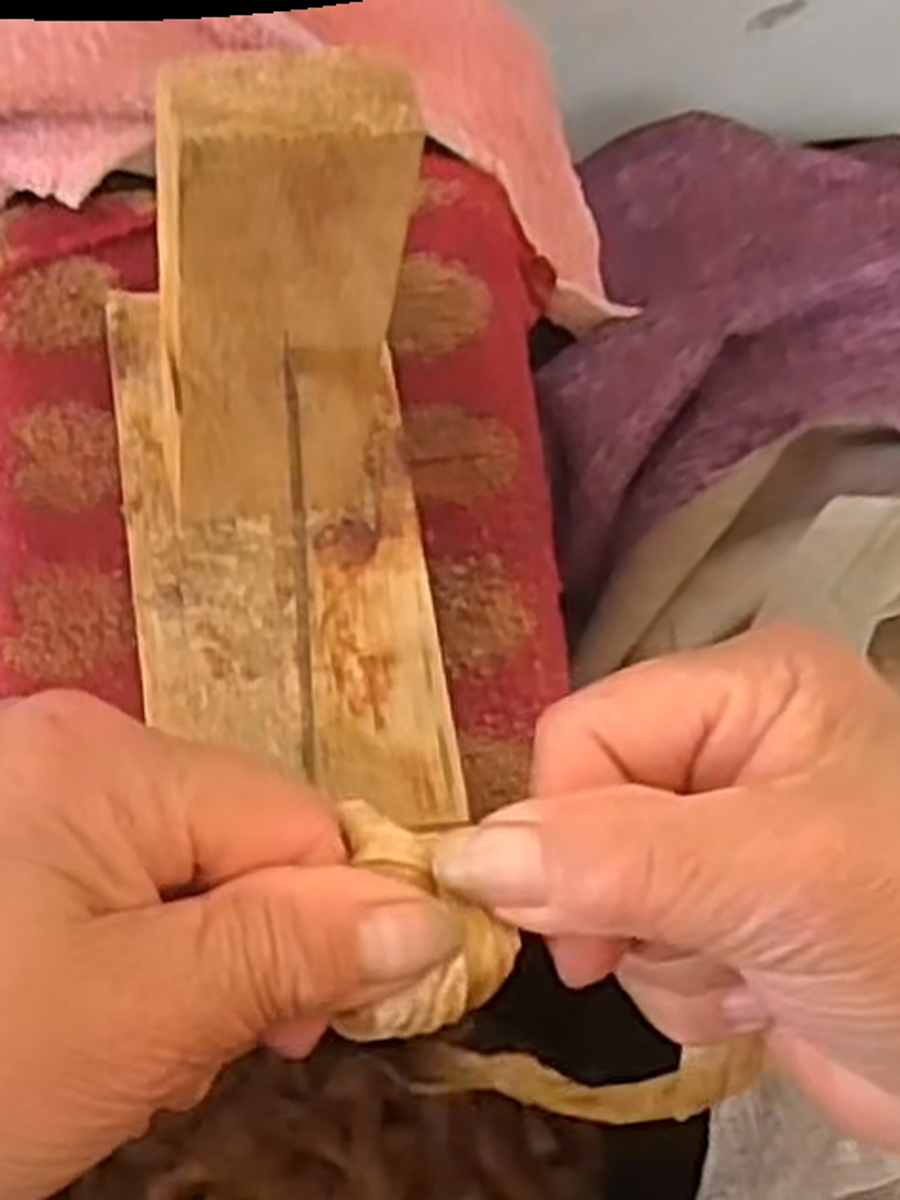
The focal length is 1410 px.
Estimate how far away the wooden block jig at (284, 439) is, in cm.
28.2
